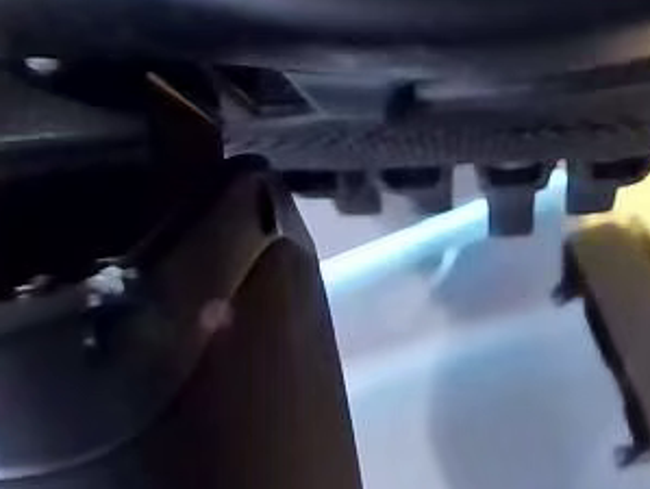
point (483,133) range from camera	0.073 metres
line length point (268,9) to point (483,133)	0.031 metres
point (268,9) distance from lens	0.052 metres
point (627,88) distance from viewpoint	0.061 metres
